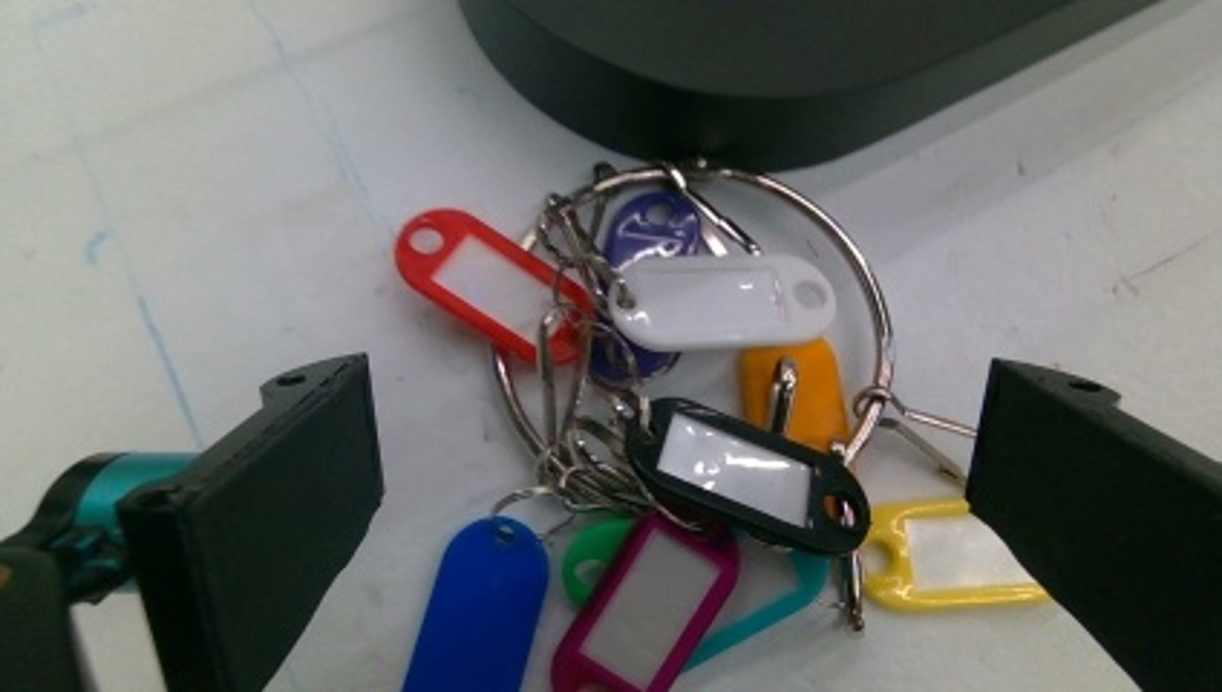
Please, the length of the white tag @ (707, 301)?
1.9 inches
